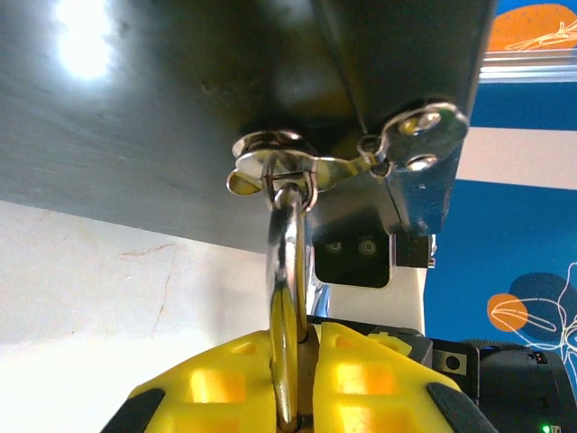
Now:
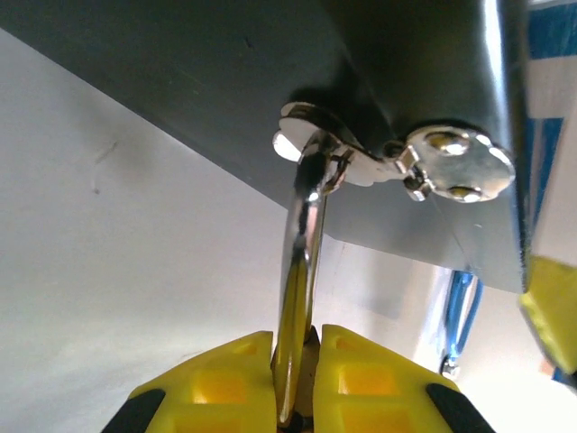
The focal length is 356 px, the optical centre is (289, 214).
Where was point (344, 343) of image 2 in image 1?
on the gripper
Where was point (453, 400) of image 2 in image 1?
on the gripper
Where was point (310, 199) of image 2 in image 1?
moved
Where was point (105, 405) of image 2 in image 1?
out of view
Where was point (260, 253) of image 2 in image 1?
[36, 330]
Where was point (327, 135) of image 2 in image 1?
moved
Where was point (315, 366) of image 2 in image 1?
on the gripper
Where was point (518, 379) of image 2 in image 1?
hidden
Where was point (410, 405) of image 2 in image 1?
on the gripper
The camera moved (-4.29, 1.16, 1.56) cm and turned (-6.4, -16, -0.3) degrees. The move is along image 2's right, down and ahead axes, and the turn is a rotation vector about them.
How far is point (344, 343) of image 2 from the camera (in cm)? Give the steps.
In image 1: it moves with the camera, so can't triangulate
Estimated depth ≈ 8.1 cm
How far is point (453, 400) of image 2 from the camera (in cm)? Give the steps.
In image 1: it moves with the camera, so can't triangulate
Estimated depth ≈ 5.8 cm
